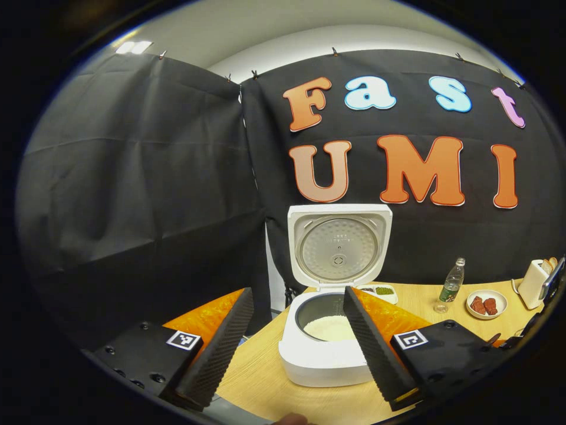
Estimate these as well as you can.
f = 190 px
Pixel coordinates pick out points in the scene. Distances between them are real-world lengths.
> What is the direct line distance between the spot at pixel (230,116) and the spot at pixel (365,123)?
As the crow flies, the spot at pixel (230,116) to the spot at pixel (365,123) is 77.2 centimeters.
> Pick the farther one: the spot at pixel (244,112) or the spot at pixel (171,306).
Checking the spot at pixel (244,112) against the spot at pixel (171,306), the farther from the camera turns out to be the spot at pixel (244,112).
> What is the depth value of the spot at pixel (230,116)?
The spot at pixel (230,116) has a depth from the camera of 97.9 centimeters.
